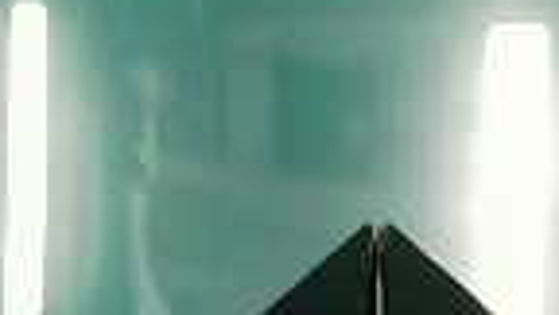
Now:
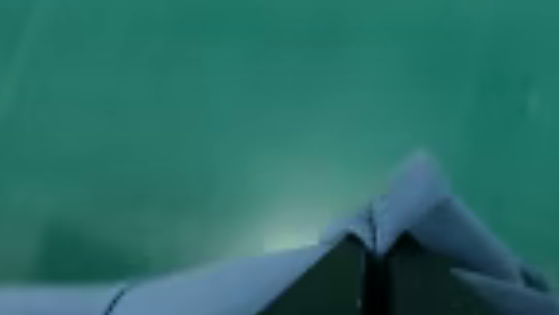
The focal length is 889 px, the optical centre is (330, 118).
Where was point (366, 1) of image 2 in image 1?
out of view
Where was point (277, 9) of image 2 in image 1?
out of view
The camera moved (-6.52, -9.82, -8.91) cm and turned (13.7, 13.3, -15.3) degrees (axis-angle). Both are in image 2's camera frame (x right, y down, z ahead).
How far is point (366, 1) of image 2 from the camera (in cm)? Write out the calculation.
In image 1: out of view, so can't triangulate
Depth ≈ 51.8 cm
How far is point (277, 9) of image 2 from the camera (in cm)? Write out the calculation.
In image 1: out of view, so can't triangulate
Depth ≈ 53.1 cm
